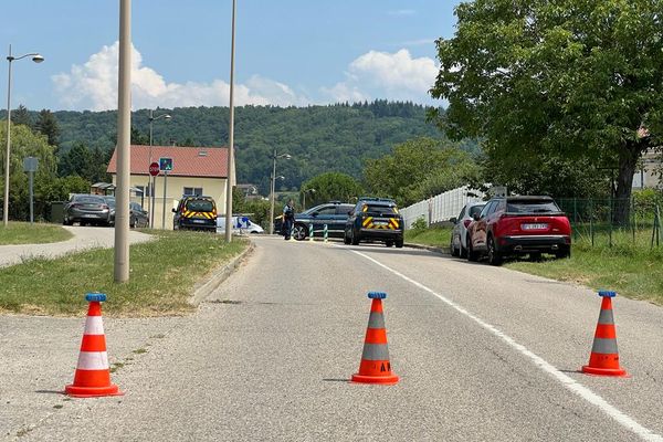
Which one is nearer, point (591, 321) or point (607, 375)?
point (607, 375)

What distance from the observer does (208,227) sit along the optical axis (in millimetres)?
44156

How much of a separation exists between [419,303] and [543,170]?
24.9 m

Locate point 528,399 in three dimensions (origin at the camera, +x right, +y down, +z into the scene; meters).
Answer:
(1.57, 1.42, 7.45)

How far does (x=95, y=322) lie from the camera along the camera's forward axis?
7398 millimetres

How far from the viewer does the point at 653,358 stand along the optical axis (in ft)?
32.4

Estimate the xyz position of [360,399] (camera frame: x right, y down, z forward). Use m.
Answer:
(0.23, 1.40, 7.34)

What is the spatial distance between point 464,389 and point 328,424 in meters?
1.79

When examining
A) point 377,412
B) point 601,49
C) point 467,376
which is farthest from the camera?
point 601,49

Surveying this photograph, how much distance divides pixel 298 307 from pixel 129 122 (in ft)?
12.2

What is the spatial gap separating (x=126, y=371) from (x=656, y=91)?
25074mm

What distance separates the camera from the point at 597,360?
8.80 meters

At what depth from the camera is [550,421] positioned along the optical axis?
263 inches

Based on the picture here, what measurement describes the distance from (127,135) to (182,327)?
12.0 ft

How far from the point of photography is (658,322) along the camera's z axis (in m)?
13.4

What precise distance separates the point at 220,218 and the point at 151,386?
5802 centimetres

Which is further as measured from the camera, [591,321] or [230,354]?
[591,321]

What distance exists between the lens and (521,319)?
12828 mm

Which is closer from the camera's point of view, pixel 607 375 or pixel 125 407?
pixel 125 407

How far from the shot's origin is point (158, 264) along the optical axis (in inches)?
688

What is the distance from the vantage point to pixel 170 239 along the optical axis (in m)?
27.6

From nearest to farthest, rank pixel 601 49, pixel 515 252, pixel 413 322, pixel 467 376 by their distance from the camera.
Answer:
pixel 467 376, pixel 413 322, pixel 515 252, pixel 601 49

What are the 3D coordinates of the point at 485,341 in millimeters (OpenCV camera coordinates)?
(1748, 1372, 10602)
